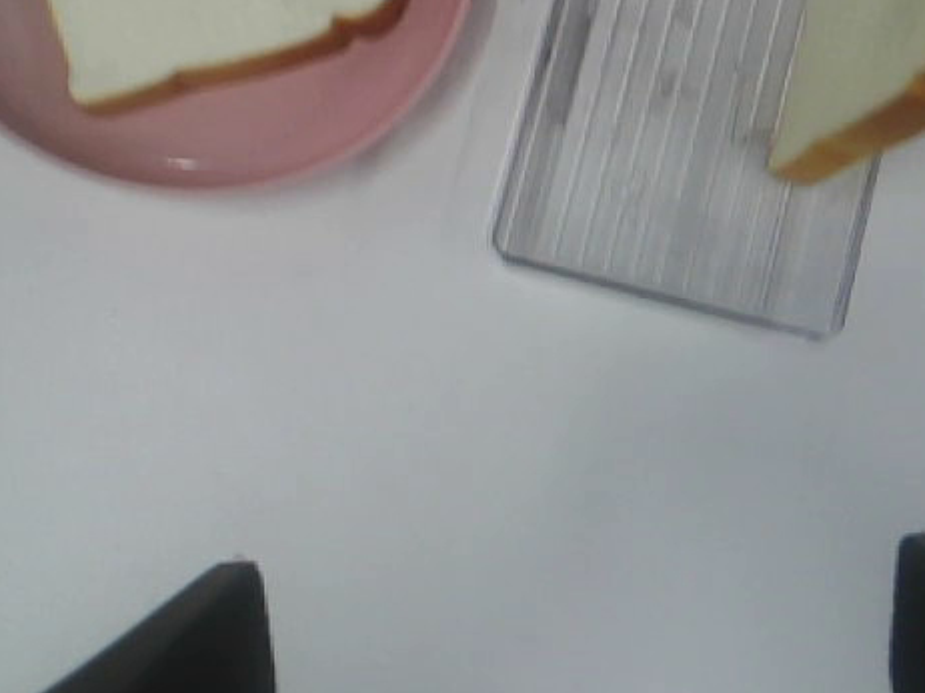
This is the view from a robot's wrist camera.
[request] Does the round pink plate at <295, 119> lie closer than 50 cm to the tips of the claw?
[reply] Yep.
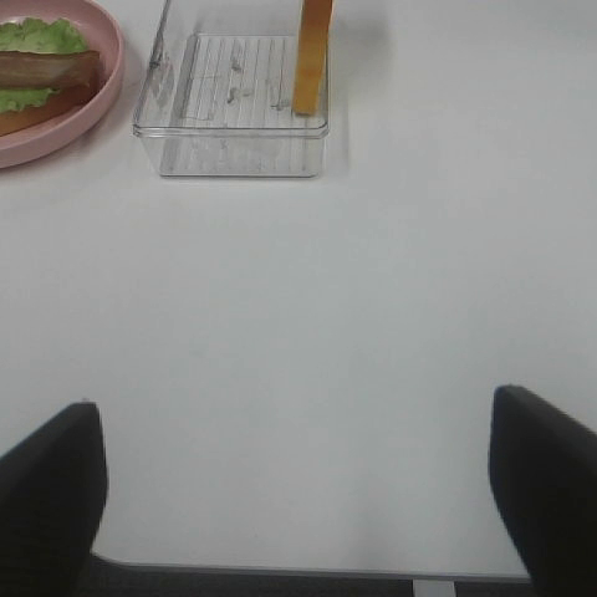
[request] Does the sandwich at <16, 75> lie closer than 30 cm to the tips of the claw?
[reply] Nope.
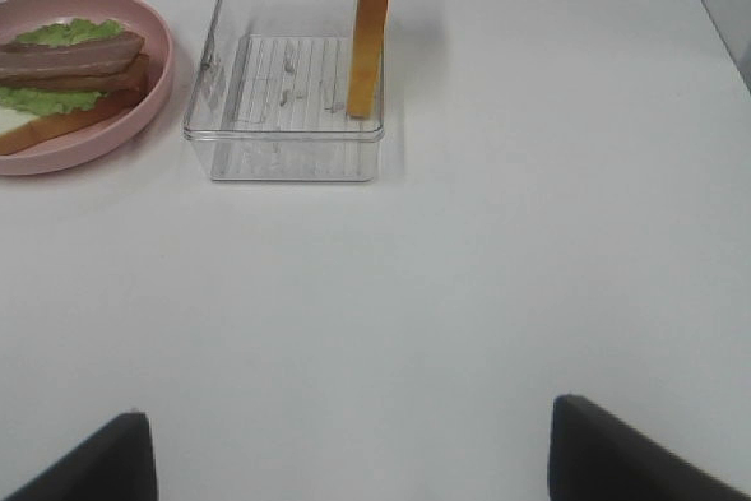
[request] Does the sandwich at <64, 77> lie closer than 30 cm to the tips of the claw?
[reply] Nope.
